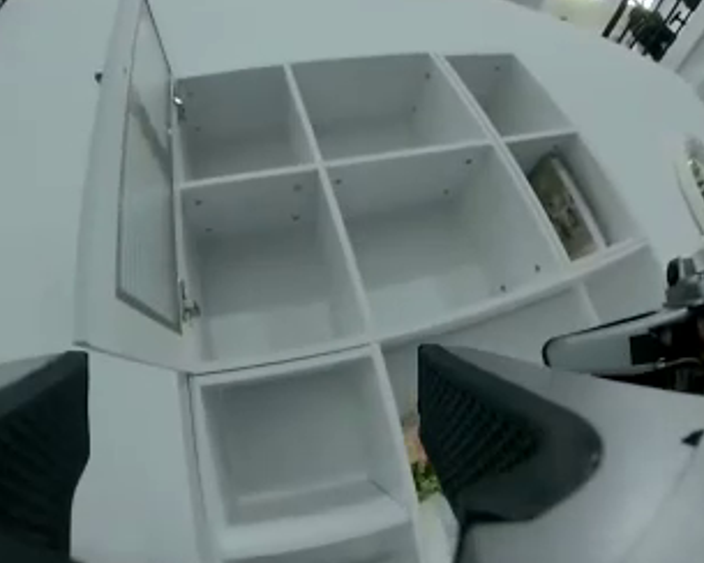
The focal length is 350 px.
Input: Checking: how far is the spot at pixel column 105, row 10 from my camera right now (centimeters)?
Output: 100.5 cm
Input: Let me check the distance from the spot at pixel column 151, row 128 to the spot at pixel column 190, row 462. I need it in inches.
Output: 19.2 in
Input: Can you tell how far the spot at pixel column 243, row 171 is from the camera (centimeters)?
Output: 85.7 cm
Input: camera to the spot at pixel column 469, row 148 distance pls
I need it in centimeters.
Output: 73.2 cm
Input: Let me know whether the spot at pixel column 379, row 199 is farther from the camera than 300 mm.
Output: yes
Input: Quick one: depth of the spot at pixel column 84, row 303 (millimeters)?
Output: 202 mm
